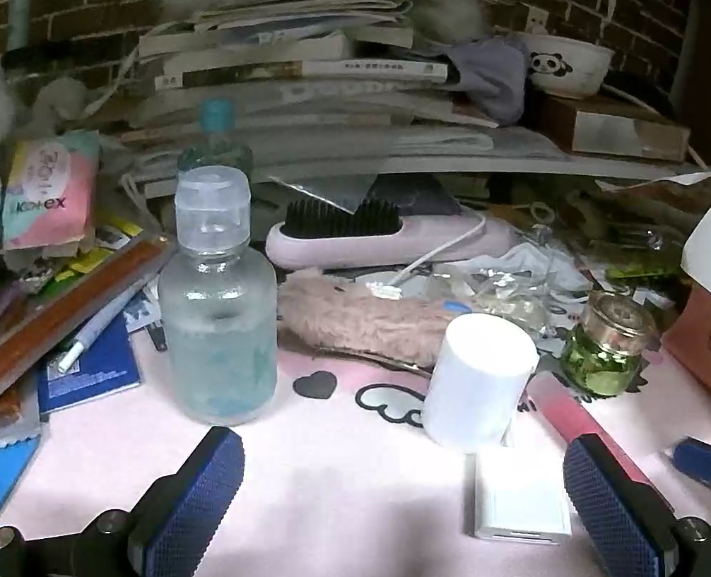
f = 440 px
From where the camera is, is the spot at pixel column 623, row 551 the more distant one compared to the spot at pixel column 348, row 70? Answer: nope
Work out which of the spot at pixel column 494, row 262 and the spot at pixel column 688, row 106 is closer to the camera. Answer: The spot at pixel column 494, row 262 is the nearer one.
Please tell me the depth of the spot at pixel column 469, row 256 as seen from the camera. Answer: 32.2 cm, roughly.
How far is the spot at pixel column 209, row 46 from where the picture was taken? Answer: Maybe 32.4 cm.
What is the depth value of the spot at pixel column 516, row 80? Answer: Maybe 36.7 cm.
